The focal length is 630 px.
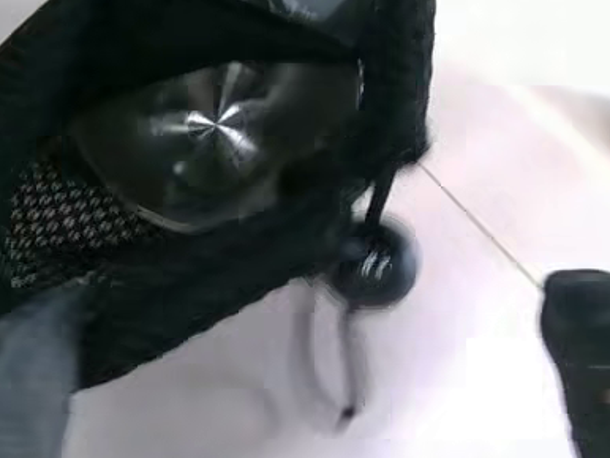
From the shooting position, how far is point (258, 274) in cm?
10.4

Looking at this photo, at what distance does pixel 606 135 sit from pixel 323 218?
30.3 cm

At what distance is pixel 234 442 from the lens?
145 mm

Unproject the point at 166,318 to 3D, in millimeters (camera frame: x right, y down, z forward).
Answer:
(-22, 14, 97)

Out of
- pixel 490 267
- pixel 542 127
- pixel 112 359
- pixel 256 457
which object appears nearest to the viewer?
pixel 112 359

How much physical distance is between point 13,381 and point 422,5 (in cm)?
8.7

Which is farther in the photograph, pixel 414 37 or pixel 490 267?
pixel 490 267

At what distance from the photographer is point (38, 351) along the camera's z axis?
0.242 ft

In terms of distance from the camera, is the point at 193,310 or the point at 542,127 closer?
the point at 193,310

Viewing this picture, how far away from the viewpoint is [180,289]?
102 mm

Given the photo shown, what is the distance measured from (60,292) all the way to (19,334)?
19 mm

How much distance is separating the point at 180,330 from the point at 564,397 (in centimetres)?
6.0

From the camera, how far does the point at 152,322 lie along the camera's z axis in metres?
0.093

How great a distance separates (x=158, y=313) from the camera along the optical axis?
0.308ft

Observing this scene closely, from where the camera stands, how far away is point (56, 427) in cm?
7.6

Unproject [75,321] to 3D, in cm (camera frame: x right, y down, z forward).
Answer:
(-3.3, 1.3, 8.7)

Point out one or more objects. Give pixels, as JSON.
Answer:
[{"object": "soft black mesh drawstring pouch", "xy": [184, 262]}, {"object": "shiny silver steel cup", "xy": [218, 138]}]

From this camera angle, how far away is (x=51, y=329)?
0.259 feet
